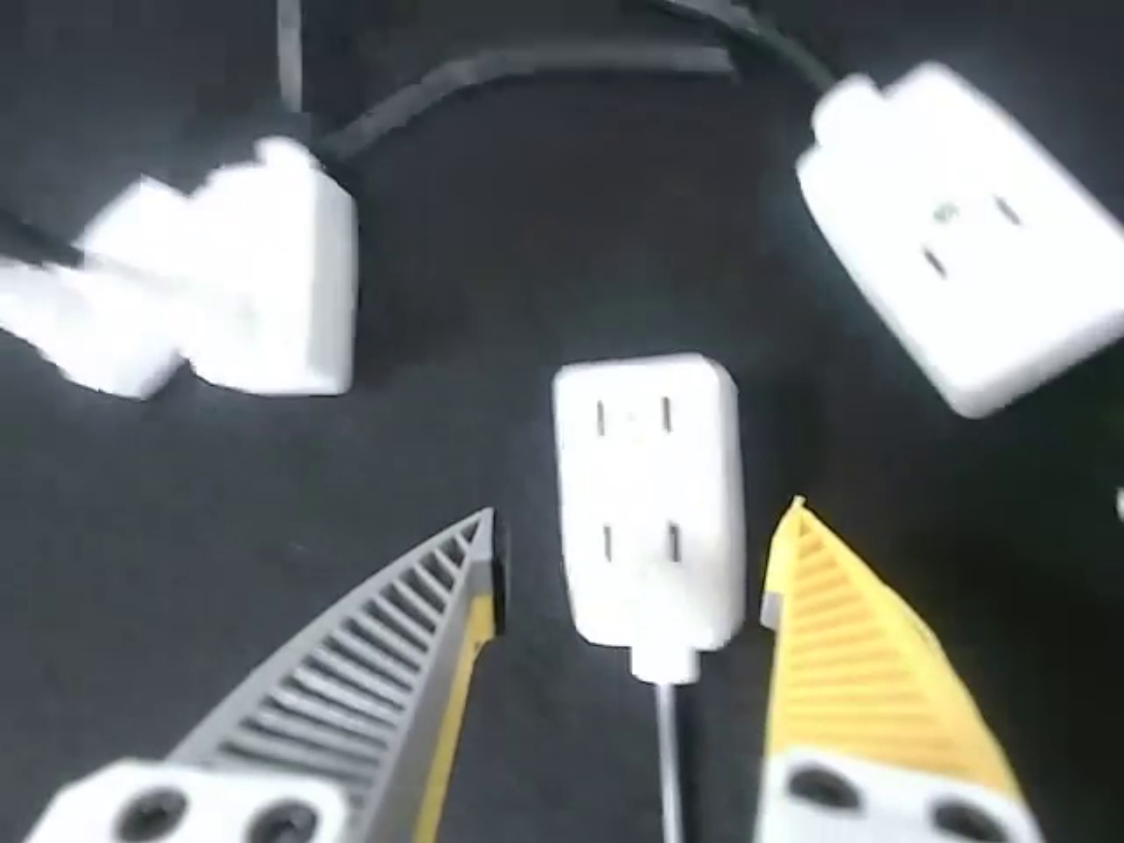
<question>How wide is the outlet socket at (x=648, y=494) from the gripper's point of view?</question>
<answer>Somewhere near 0.031 m.</answer>
